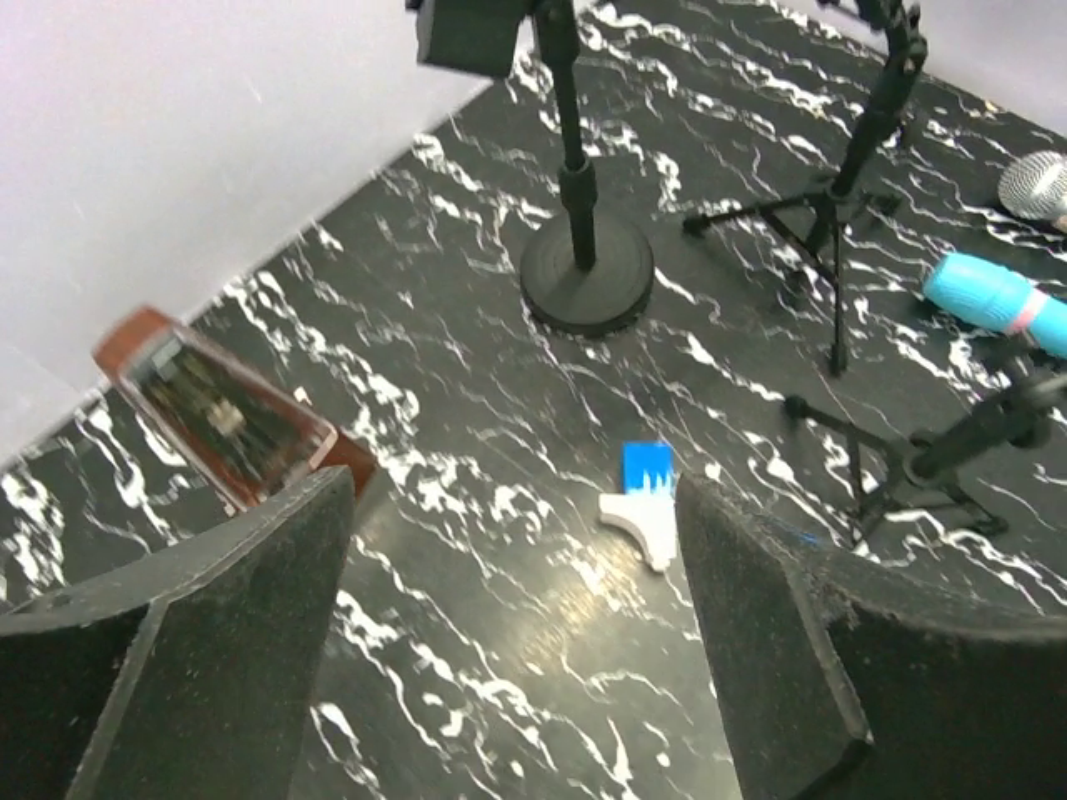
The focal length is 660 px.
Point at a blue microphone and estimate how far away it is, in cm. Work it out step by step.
Position in the image: (976, 290)
Opposite edges: (992, 328), (1014, 272)
Apparent size = sqrt((1014 - 992)^2 + (328 - 272)^2) = 60 px
True size ≈ 4.2 cm
Depth = focal length * true size / apparent size = 660 * 4.2 / 60 = 46.2 cm
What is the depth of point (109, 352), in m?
0.319
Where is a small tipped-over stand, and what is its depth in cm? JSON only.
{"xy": [836, 199], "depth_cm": 45.6}
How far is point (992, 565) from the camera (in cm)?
43.1
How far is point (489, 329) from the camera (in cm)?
53.9
